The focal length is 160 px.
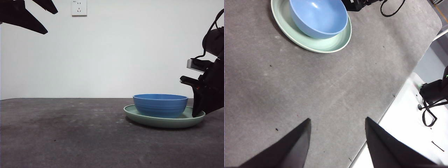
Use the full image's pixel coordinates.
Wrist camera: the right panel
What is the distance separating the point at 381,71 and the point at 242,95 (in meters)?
0.354

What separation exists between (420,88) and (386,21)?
0.851ft

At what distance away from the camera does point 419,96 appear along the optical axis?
0.515 meters

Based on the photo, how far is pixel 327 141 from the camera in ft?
1.047

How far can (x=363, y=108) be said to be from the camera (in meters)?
0.389

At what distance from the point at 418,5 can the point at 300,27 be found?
0.652m

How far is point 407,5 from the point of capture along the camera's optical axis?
684 mm

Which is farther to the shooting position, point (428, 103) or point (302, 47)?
point (428, 103)

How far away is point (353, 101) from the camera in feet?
1.253

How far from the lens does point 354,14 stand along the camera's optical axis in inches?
19.40

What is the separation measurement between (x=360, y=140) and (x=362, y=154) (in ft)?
0.097

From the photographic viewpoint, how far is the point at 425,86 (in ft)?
1.685

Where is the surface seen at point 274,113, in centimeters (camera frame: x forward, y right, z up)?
(28.7, -11.5, -5.2)

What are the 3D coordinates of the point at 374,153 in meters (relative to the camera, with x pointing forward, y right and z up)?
(0.099, 0.022, -0.043)

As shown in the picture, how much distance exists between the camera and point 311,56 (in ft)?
1.201

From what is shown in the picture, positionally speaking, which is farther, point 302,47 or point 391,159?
point 302,47

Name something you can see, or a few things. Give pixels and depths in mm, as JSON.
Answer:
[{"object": "bowl", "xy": [318, 18], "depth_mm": 409}]

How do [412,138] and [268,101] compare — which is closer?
[268,101]
